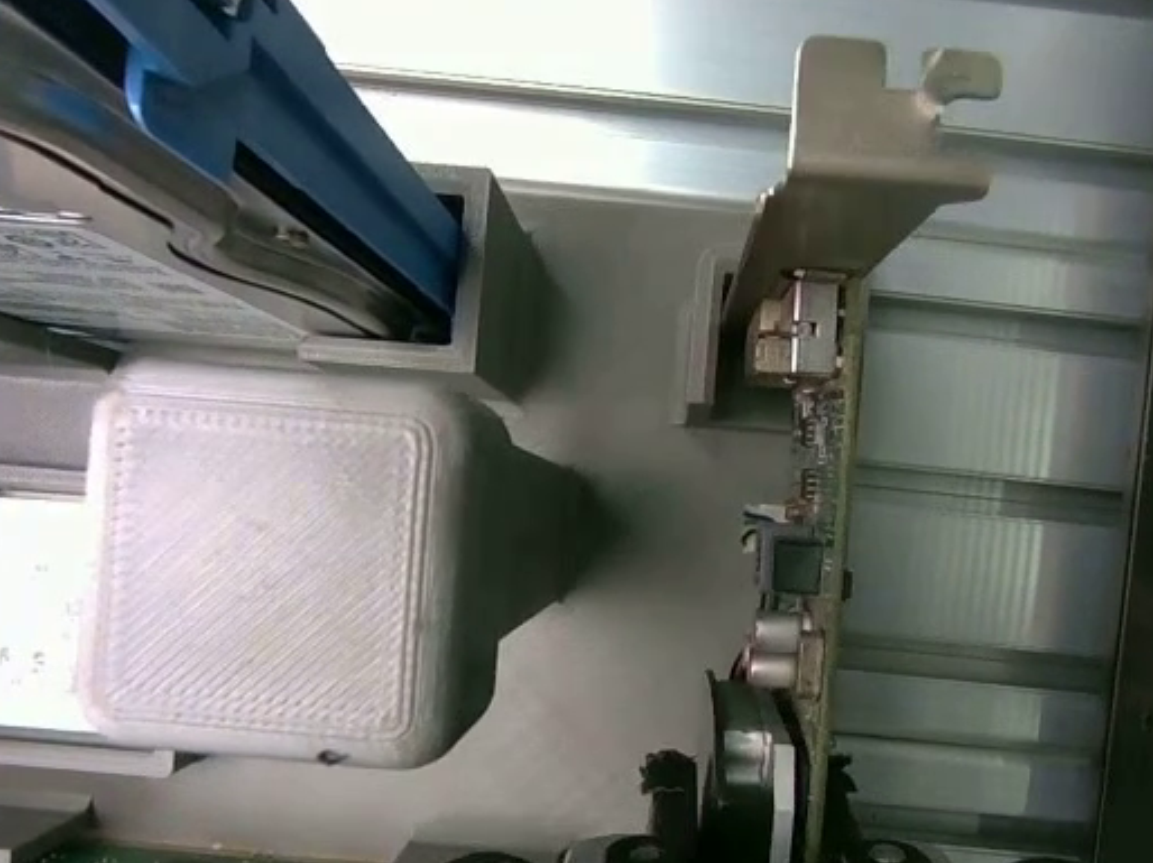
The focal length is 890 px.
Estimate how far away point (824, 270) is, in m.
0.116
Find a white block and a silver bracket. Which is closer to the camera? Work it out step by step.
White block: at (270, 552), depth ~ 6.1 cm
Silver bracket: at (864, 182), depth ~ 8.2 cm
Compare the depths: 6.1 < 8.2
Closer to the camera: white block
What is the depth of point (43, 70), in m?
0.068
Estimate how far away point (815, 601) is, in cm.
13.1
